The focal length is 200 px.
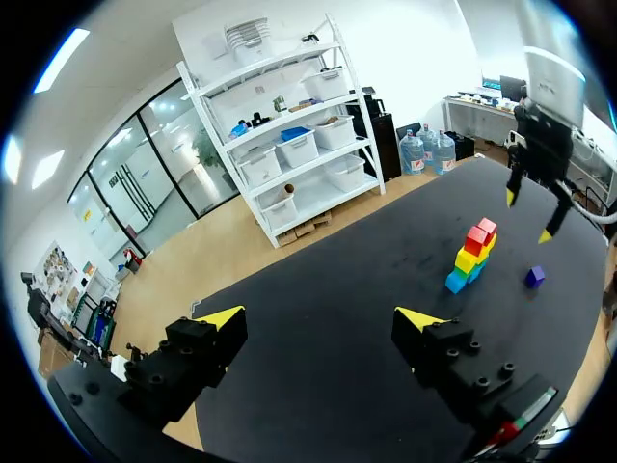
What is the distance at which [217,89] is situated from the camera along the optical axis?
42.22 inches

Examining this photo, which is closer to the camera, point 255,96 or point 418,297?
point 418,297

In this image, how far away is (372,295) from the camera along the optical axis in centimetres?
36.2

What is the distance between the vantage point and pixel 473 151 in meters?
1.619

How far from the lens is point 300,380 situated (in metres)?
0.276

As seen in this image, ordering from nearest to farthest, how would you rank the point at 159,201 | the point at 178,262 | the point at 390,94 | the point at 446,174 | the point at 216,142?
1. the point at 446,174
2. the point at 216,142
3. the point at 390,94
4. the point at 178,262
5. the point at 159,201

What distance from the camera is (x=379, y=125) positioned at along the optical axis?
1559 mm

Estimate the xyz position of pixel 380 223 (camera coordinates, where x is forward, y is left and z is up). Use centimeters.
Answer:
(50.0, -15.9, 3.2)

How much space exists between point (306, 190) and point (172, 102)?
89.68 inches

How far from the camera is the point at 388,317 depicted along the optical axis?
0.318 meters

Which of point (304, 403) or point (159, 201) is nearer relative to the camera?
point (304, 403)

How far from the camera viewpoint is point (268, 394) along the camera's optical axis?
264 mm

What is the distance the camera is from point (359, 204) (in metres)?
1.769

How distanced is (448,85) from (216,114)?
107.56 inches

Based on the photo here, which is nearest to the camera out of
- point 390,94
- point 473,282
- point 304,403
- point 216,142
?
point 304,403

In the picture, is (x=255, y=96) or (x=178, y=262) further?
(x=178, y=262)

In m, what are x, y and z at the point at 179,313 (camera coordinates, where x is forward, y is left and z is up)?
(1.419, 1.241, -0.692)

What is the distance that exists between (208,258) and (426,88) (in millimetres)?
3128

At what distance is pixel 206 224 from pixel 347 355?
2781 millimetres

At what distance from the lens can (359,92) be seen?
3.958 feet

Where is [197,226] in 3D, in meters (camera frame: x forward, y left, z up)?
(2.602, 1.771, 0.143)

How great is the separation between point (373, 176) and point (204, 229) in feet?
7.177

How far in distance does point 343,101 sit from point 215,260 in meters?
1.816
